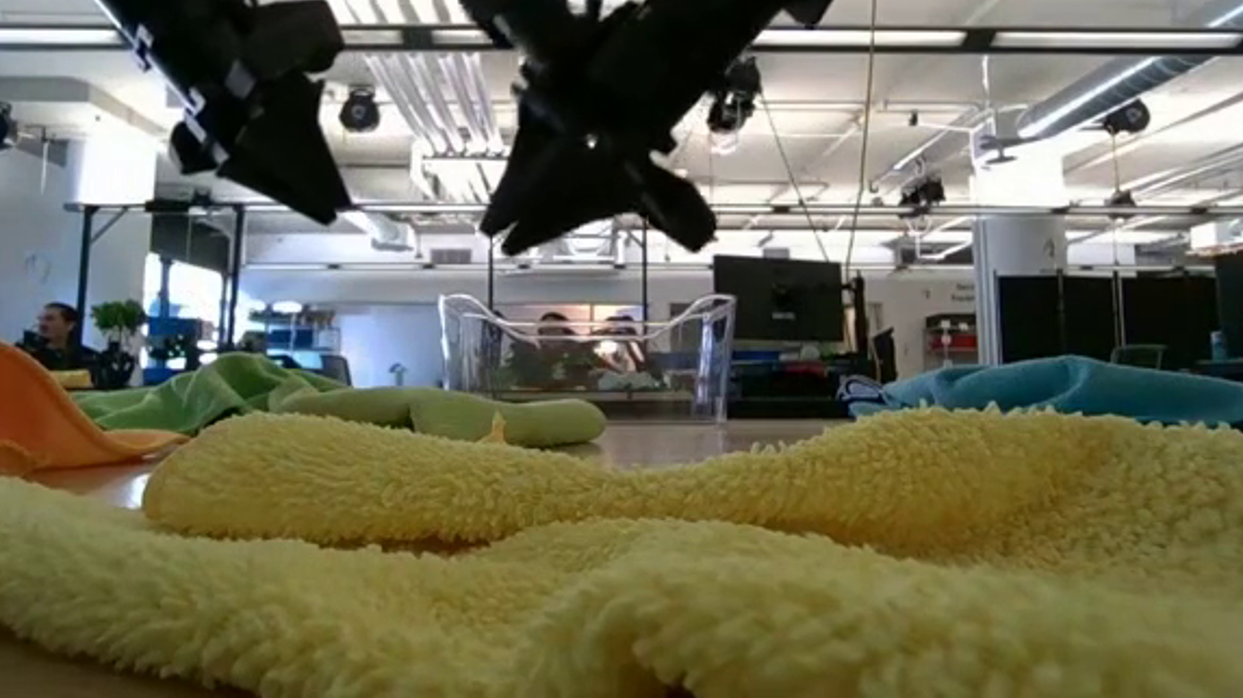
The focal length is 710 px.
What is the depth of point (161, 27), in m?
0.400
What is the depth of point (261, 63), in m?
0.361
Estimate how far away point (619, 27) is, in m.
0.383
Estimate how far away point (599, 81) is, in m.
0.354
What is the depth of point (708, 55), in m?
0.357
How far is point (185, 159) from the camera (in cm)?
48.4
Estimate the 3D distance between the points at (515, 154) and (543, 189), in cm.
2.9
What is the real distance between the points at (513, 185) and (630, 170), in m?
0.068
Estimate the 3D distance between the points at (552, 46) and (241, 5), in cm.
23.4
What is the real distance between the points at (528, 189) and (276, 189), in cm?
20.4
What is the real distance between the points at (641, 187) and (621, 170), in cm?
2.3
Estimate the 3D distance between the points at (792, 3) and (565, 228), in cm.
17.1
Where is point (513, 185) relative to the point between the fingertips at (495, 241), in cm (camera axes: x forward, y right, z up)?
-1.6, 1.1, 2.8
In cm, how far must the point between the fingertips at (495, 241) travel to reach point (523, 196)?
3.5
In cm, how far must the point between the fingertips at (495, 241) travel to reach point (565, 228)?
3.8
